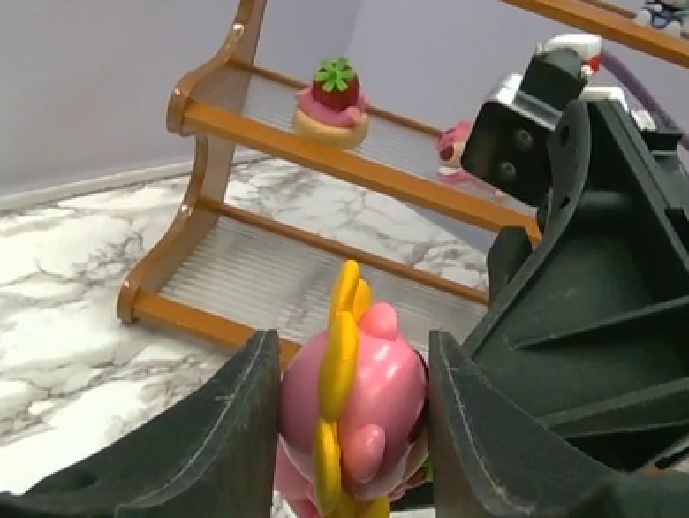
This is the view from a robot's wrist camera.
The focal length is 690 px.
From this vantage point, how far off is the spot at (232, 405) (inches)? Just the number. 3.9
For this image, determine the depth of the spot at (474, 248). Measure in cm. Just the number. 76.7
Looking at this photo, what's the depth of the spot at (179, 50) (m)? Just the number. 0.689
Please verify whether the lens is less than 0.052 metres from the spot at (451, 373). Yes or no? No
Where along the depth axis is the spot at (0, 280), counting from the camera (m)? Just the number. 0.519
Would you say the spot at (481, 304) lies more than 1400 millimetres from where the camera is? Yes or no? No
